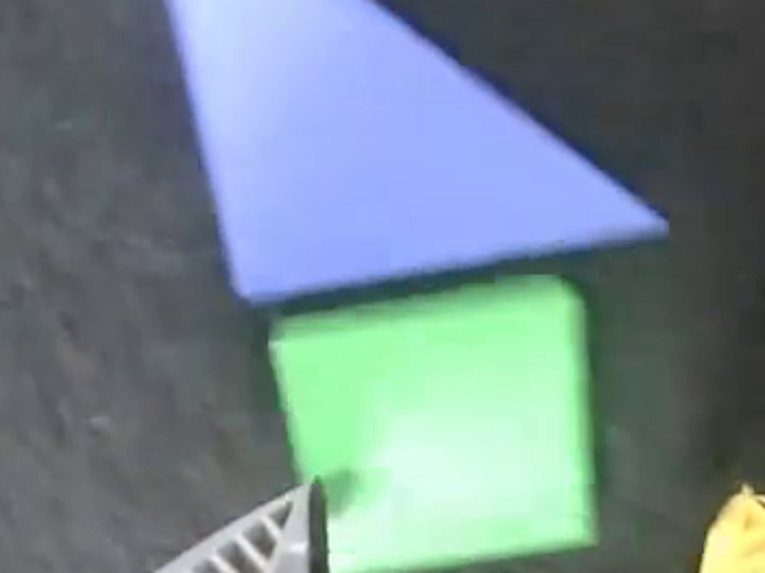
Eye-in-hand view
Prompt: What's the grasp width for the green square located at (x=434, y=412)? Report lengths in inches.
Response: Around 1.5in.

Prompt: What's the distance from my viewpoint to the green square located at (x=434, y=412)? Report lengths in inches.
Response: Around 4.9in.

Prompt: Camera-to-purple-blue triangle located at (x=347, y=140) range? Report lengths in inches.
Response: Around 4.4in.

